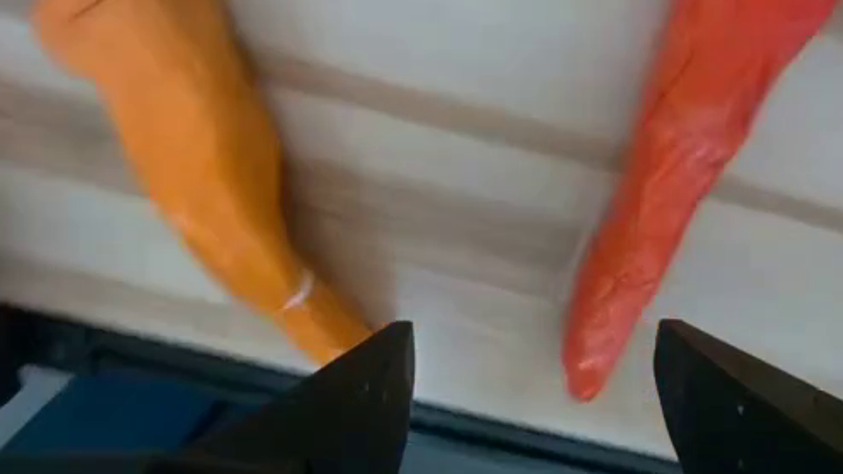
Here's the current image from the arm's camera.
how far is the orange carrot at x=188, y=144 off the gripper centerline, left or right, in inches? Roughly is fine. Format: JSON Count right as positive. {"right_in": -3}
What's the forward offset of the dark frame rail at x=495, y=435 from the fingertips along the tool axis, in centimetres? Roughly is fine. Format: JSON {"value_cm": 7}
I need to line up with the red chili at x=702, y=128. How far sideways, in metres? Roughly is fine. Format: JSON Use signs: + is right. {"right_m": 0.04}
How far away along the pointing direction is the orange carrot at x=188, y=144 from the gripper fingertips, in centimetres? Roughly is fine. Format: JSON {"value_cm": 3}
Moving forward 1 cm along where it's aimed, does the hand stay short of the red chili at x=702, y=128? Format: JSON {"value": true}
